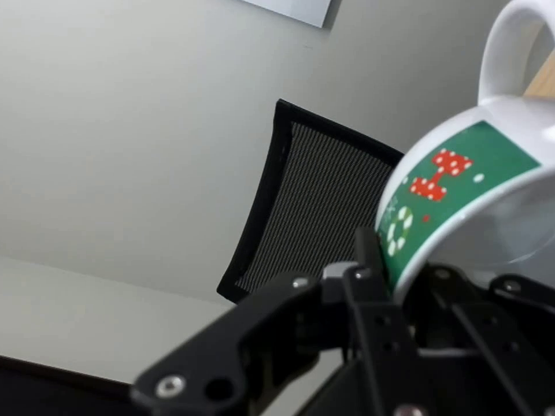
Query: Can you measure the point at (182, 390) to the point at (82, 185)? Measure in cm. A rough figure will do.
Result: 135 centimeters
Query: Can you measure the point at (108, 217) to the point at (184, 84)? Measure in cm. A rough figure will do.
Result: 49 centimeters
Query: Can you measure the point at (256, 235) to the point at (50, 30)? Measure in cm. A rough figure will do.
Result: 76 centimeters
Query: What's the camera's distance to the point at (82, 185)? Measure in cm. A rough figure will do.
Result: 131 centimeters
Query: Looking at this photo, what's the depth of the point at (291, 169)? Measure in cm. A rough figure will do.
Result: 80 centimeters
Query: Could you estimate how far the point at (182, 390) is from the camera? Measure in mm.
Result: 84 millimeters
